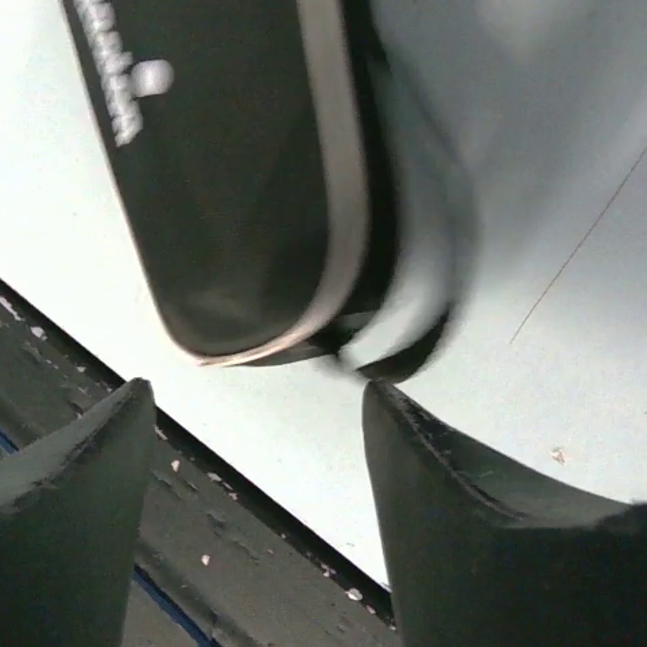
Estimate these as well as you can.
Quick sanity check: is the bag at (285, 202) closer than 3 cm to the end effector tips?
No

